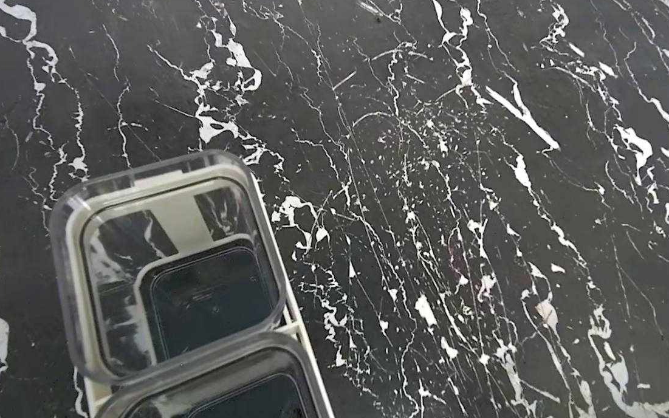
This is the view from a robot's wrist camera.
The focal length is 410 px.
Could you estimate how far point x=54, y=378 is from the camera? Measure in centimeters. 24.1 cm.
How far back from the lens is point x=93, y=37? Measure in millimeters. 341 mm.
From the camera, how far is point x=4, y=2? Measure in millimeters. 347 mm.
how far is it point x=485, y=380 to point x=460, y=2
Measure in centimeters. 32.9 cm.
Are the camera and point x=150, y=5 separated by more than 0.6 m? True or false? False.
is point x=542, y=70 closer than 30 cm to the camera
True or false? False.
